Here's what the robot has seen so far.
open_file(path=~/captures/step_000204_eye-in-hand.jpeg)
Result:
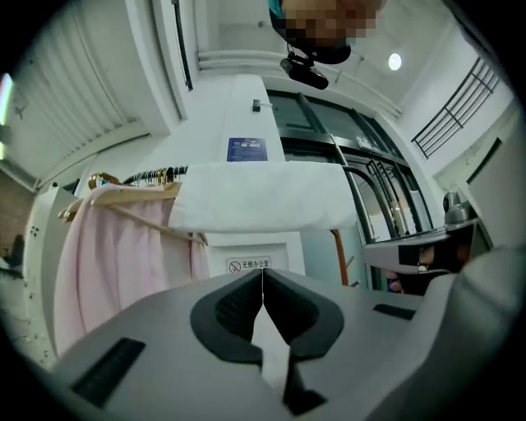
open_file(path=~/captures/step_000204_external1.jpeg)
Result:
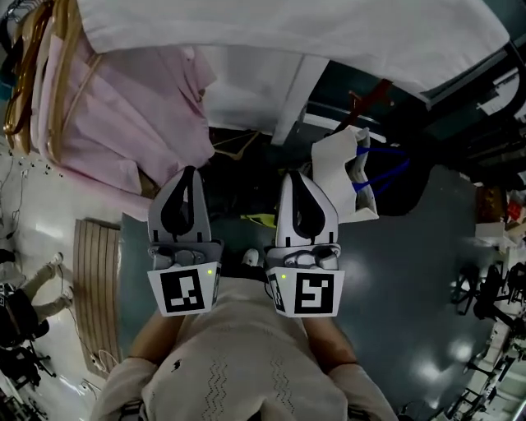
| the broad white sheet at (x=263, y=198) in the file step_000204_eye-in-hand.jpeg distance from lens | 12.4 inches. |
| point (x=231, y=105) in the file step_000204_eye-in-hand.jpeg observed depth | 47.7 inches. |
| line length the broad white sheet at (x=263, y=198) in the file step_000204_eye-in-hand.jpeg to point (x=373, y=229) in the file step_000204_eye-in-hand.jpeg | 59.4 inches. |
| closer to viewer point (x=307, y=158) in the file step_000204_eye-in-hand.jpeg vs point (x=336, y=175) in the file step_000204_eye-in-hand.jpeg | Point (x=336, y=175) in the file step_000204_eye-in-hand.jpeg. |
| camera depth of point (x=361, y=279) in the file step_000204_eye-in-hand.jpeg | 40.4 inches. |
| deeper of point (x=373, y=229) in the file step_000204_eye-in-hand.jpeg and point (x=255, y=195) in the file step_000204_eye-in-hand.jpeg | Point (x=373, y=229) in the file step_000204_eye-in-hand.jpeg. |
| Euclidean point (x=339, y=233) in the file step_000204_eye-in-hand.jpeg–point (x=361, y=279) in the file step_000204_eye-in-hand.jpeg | 38.7 inches. |
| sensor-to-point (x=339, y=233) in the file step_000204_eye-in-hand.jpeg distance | 24.4 inches. |
